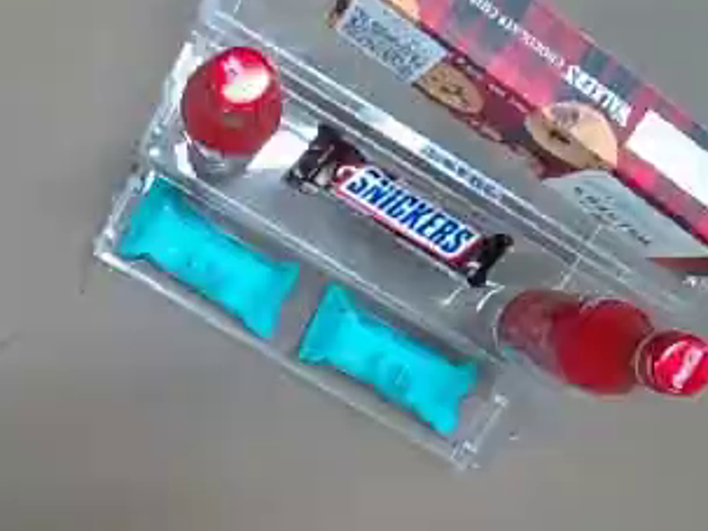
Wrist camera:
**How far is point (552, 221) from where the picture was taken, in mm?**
It's roughly 510 mm from the lens.

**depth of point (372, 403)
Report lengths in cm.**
Its depth is about 66.5 cm.

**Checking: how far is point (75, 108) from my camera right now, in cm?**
Estimated at 62.5 cm.

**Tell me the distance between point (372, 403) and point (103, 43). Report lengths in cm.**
Somewhere around 31.8 cm.

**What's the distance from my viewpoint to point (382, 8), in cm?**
Roughly 43.3 cm.

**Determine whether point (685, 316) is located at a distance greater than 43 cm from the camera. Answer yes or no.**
Yes.

